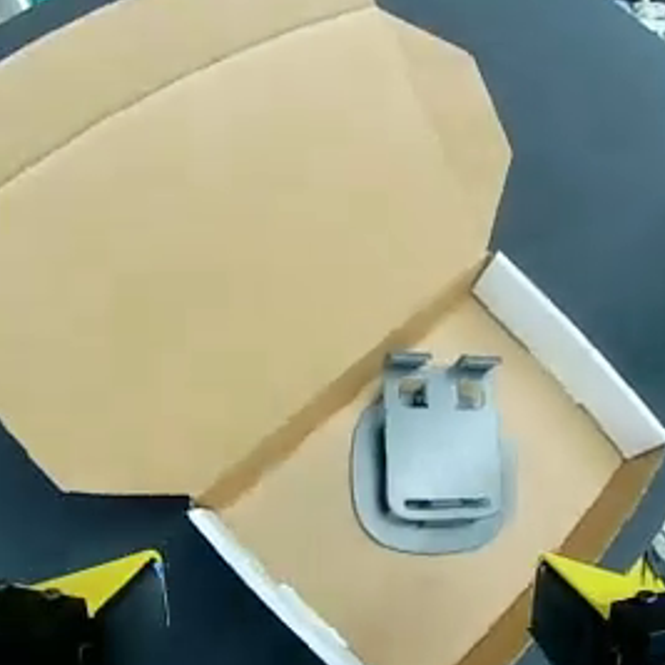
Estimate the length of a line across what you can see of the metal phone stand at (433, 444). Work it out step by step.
Real span ≈ 9.4 cm
Opposite edges: (433, 362), (433, 554)
Span in the image = 554 − 362 = 192 px
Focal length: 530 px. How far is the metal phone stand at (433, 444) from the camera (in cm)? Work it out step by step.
Depth = focal length × real span / span in the image = 530 × 9.4 / 192 = 25.9 cm
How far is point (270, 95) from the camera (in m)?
0.183
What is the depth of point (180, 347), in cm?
18.6
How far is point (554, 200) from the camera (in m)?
0.332
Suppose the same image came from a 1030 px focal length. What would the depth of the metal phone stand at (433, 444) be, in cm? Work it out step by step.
Depth = focal length × real span / span in the image = 1030 × 9.4 / 192 = 50.4 cm
